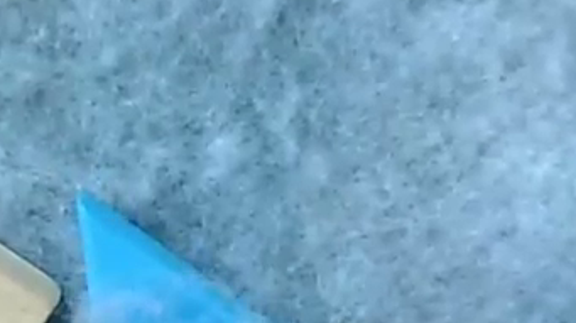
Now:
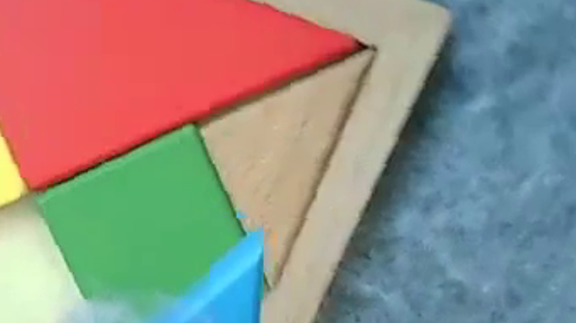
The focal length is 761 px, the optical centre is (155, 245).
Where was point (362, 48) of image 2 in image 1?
out of view
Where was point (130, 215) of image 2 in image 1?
out of view
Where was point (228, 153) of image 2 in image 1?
out of view
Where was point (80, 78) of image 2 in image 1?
out of view
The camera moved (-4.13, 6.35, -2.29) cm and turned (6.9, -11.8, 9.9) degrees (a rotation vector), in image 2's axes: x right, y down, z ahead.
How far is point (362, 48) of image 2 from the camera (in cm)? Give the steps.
Match in image 1: out of view, so can't triangulate
Estimated depth ≈ 14.0 cm
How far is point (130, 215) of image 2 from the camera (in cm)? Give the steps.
Match in image 1: out of view, so can't triangulate
Estimated depth ≈ 15.3 cm
